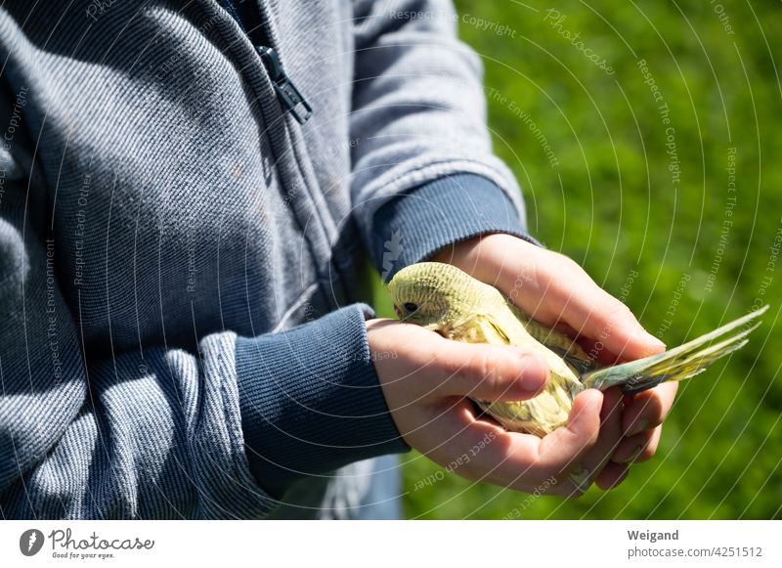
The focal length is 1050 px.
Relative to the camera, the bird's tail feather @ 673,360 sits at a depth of 43.7 cm.
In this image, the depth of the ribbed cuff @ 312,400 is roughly 46.8 cm.
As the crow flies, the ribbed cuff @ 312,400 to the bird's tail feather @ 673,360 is 15.7 cm.
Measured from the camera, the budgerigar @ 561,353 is 47.5 cm away.
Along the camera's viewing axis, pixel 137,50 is 43.8 cm out.
